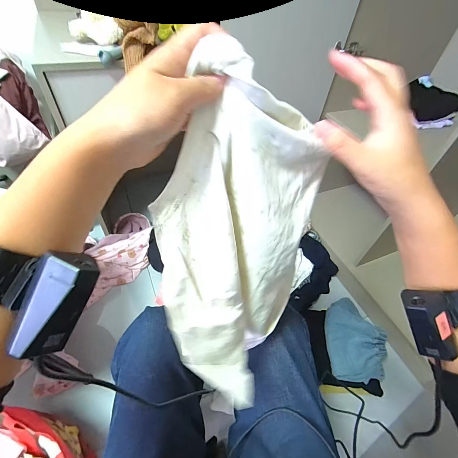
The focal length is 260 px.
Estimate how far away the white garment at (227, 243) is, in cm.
30.1
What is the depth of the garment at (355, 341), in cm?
90.6
